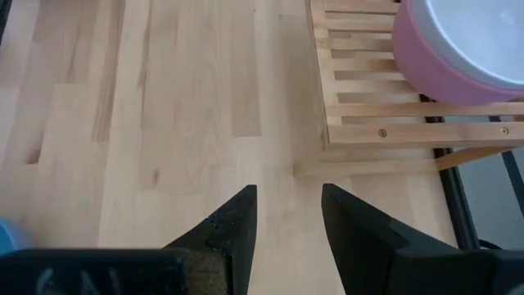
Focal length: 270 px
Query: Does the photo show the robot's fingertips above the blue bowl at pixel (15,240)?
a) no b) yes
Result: b
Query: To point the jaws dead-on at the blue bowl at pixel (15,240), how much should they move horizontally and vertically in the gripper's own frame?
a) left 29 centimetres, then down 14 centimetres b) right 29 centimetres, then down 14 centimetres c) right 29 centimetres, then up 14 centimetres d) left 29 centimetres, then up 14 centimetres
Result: a
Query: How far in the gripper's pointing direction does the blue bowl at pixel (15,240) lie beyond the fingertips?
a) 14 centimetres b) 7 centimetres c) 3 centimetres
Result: a
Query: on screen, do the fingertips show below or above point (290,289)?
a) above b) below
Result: a
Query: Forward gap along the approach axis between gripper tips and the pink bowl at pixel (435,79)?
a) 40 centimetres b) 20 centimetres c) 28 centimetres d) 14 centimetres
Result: d
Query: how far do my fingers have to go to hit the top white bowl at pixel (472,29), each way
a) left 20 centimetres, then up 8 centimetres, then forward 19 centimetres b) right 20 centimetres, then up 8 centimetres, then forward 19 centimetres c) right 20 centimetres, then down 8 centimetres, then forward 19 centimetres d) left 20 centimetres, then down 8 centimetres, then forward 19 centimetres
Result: b
